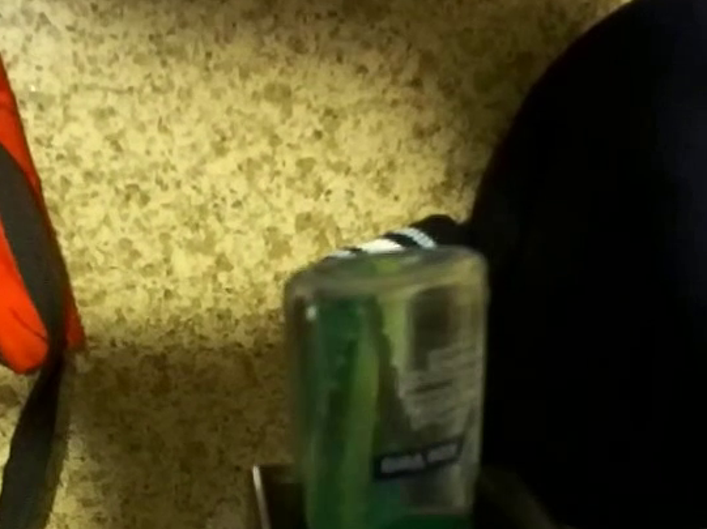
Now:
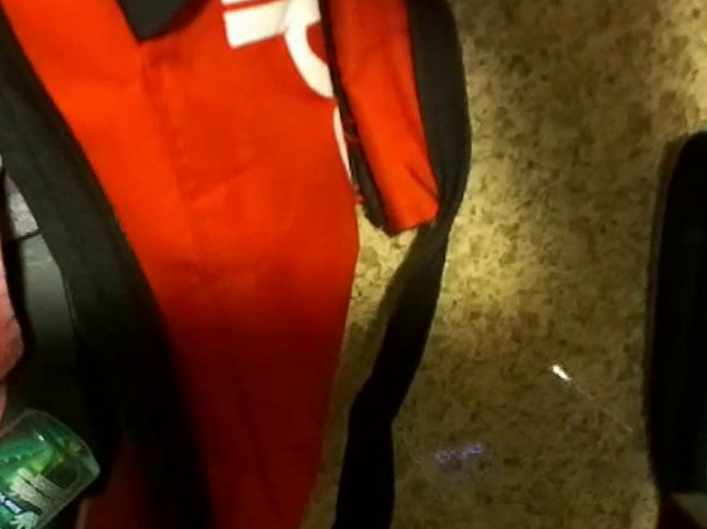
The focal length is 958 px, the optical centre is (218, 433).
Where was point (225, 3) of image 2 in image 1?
out of view
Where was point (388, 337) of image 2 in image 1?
[3, 490]
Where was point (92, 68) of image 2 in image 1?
out of view
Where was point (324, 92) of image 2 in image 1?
out of view
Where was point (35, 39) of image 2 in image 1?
out of view
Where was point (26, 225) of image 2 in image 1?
out of view
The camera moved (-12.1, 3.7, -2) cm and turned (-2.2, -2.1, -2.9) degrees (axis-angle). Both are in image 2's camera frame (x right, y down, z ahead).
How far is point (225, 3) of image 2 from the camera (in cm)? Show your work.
Same point in image 1: out of view, so can't triangulate
Estimated depth ≈ 27.5 cm
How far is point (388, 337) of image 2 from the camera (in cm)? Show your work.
Same point in image 1: (3, 490)
Lens distortion: small
With the camera's turn undone = (3, 490) rotated by (2.2, 2.1, 2.9) degrees = (38, 443)
Shift in x = 38 - 388 = -350 px
Pixels from centre = 38 - 218 = -180 px
Depth = (focal length × move right - pixels from centre × move ahead) / shift = (958 × (-12.1) - (-180) × (-2)) / (-350) = (-11591.8 - 360) / (-350) = -11951.8 / (-350) = 34.1 cm
